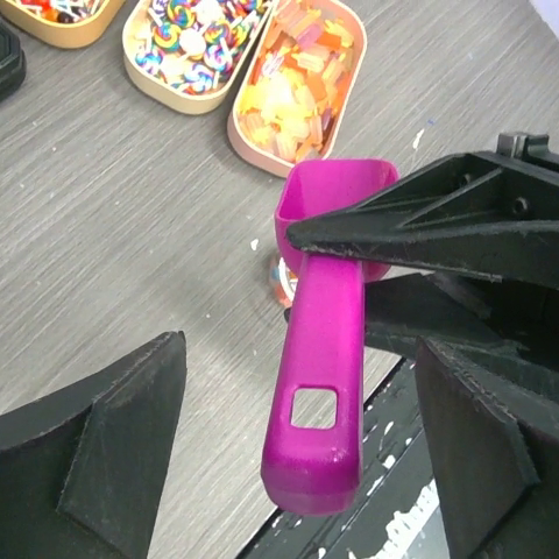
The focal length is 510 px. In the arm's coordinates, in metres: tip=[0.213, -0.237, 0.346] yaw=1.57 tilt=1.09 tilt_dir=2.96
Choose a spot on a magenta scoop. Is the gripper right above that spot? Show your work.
Magenta scoop: at (312, 457)
Spot straight below the gripper: (298, 342)
Gap right in the picture ≈ -0.008 m (measured in the arm's xy plane; from this camera angle, the point appears right of the landing spot)
Gap up in the picture ≈ -0.027 m
Picture right, in the arm's axes = (cos(yaw), sin(yaw)) = (cos(1.57), sin(1.57)) = (0.001, 1.000)
Picture up, in the arm's axes = (-sin(yaw), cos(yaw)) = (-1.000, 0.001)
Move = gap right × picture right + gap up × picture up = -0.008 × (0.001, 1.000) + (-0.027) × (-1.000, 0.001) = (0.027, -0.008) m
Target = tip + move = (0.213, -0.237) + (0.027, -0.008) = (0.240, -0.245) m
Distance to move = √(0.027² + (-0.008)²) = 0.028 m
Lined up (within 0.02 m)? 0.028 ≥ 0.02, so no
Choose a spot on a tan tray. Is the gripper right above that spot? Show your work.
Tan tray: at (189, 104)
Spot straight below the gripper: (298, 342)
Gap right in the picture ≈ -0.010 m
Gap up in the picture ≈ 0.239 m
Picture right, in the arm's axes = (cos(yaw), sin(yaw)) = (cos(1.57), sin(1.57)) = (0.001, 1.000)
Picture up, in the arm's axes = (-sin(yaw), cos(yaw)) = (-1.000, 0.001)
Move = gap right × picture right + gap up × picture up = -0.010 × (0.001, 1.000) + 0.239 × (-1.000, 0.001) = (-0.239, -0.010) m
Target = tip + move = (0.213, -0.237) + (-0.239, -0.010) = (-0.026, -0.247) m
Distance to move = √((-0.239)² + (-0.010)²) = 0.239 m
Lined up (within 0.02 m)? 0.239 ≥ 0.02, so no
